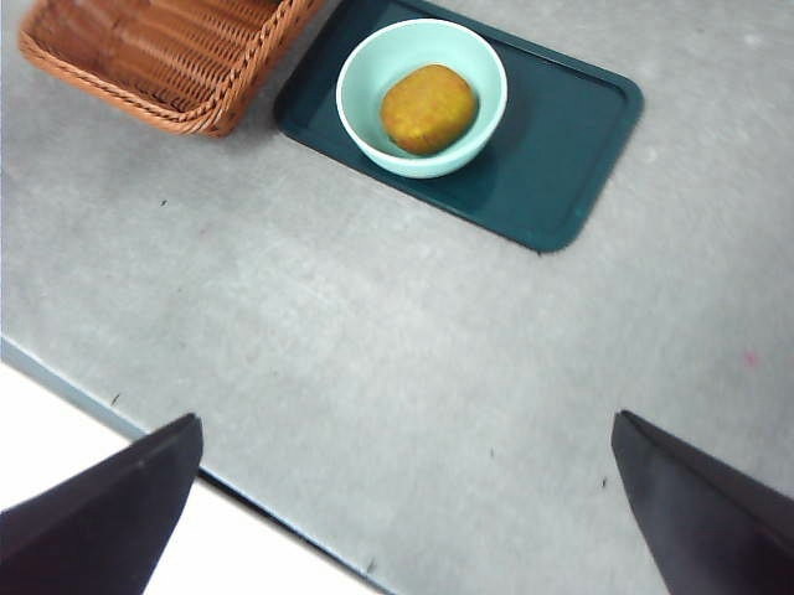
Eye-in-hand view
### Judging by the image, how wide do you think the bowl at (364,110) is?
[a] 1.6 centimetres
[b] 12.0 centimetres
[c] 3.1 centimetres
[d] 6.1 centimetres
b

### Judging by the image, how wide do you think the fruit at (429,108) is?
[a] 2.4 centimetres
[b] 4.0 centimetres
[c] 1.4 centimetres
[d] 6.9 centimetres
d

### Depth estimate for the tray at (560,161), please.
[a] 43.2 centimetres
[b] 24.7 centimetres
a

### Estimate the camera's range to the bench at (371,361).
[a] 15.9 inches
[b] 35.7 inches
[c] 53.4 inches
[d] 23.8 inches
a

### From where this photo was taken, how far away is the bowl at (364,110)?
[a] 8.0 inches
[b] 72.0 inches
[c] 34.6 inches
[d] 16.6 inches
d

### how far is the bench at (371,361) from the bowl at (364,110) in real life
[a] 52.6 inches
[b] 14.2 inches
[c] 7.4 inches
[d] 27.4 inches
c

